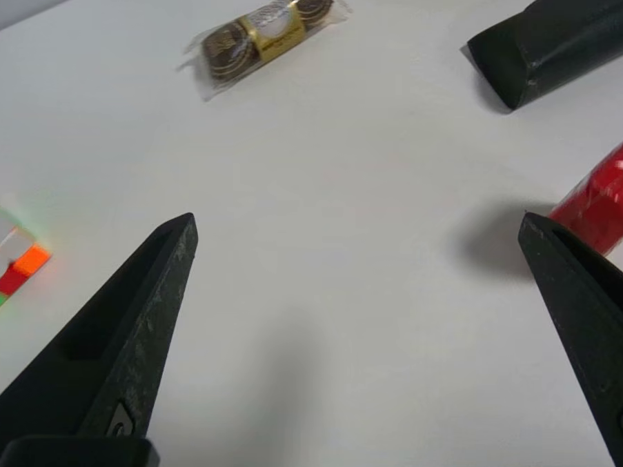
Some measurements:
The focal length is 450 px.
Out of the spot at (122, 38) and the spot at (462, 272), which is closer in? spot at (462, 272)
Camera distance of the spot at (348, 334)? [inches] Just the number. 10.7
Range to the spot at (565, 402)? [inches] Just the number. 9.6
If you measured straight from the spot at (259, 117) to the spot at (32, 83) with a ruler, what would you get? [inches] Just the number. 8.5
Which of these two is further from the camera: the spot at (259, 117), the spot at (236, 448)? spot at (259, 117)
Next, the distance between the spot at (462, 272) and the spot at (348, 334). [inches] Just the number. 3.3
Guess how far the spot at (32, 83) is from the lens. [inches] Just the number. 15.6
